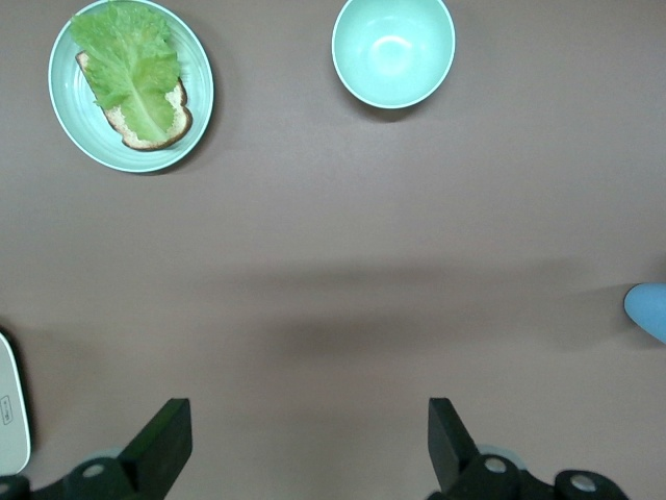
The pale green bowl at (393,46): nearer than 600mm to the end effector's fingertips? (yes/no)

yes

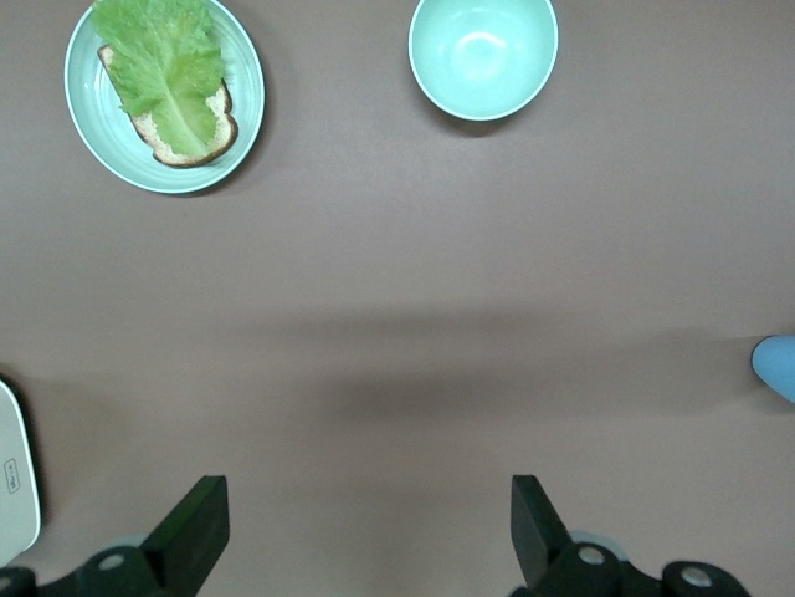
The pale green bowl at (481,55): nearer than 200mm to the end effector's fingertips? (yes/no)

no

